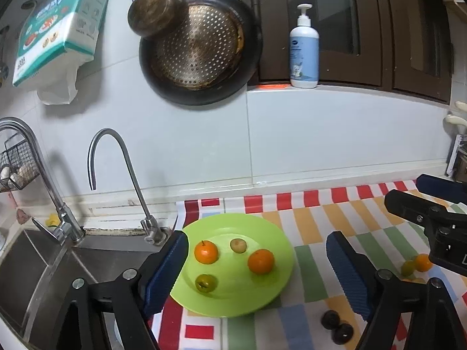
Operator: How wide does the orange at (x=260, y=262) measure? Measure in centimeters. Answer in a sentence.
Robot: I'd estimate 3.9 cm.
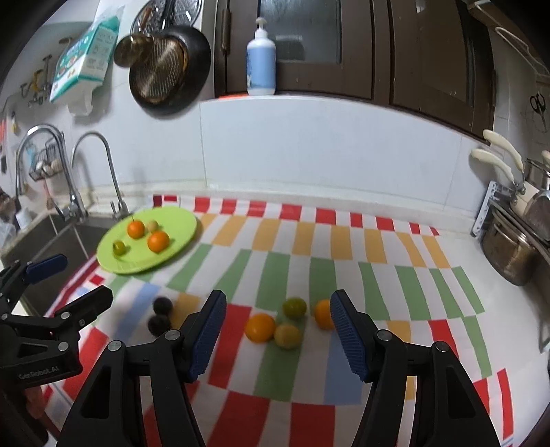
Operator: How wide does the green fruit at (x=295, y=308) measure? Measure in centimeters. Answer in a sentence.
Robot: I'd estimate 2.8 cm.
